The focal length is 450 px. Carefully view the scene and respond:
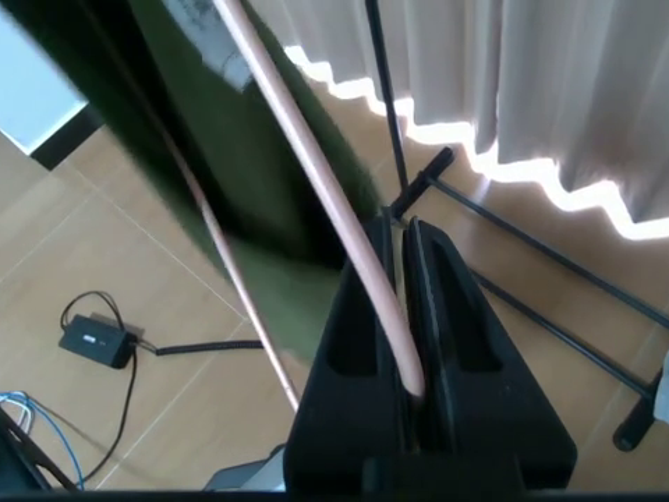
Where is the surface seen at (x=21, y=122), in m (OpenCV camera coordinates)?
(-1.085, -0.449, 1.651)

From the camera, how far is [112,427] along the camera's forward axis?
1.204m

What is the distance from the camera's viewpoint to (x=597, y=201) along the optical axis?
103.1 centimetres

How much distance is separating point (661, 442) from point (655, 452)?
0.071 feet

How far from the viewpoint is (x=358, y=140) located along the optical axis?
1272 millimetres

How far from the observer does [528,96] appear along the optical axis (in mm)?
924

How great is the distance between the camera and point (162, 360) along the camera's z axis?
4.044ft

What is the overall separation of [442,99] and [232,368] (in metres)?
0.853

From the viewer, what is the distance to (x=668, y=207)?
91.4 centimetres

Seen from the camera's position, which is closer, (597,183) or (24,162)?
(597,183)

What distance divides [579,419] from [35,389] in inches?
55.59

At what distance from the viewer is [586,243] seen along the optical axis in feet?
3.298

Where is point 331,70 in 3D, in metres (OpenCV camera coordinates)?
(-0.005, -0.526, 1.326)

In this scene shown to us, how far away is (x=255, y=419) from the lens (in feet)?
3.573

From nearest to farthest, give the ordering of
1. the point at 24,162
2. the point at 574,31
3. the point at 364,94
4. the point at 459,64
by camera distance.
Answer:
the point at 574,31
the point at 459,64
the point at 364,94
the point at 24,162

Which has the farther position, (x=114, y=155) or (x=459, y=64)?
(x=114, y=155)

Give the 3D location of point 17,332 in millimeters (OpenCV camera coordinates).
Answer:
(-959, 248, 1439)

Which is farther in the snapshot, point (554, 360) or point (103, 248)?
point (103, 248)

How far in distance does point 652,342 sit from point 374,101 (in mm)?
931

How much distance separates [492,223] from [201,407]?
0.853 metres

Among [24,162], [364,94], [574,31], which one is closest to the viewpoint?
[574,31]

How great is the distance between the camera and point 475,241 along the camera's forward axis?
1.086 meters

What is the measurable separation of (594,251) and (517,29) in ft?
1.711
